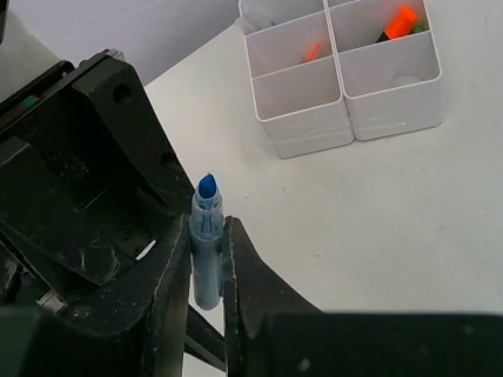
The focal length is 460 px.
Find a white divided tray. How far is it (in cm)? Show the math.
Pixel: (404, 106)
Opposite edges: (250, 73), (430, 32)
Size in pixels = sqrt((430 - 250)**2 + (73 - 32)**2) = 185 px
True size ~ 19.1 cm
Depth = focal length * true size / size in pixels = 460 * 19.1 / 185 = 47.5 cm
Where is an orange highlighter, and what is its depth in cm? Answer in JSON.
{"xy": [404, 22], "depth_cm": 47.0}
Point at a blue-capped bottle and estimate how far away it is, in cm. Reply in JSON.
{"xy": [208, 220], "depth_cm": 12.5}
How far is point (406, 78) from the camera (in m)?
0.481
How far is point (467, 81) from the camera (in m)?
0.509
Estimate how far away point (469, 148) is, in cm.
46.0
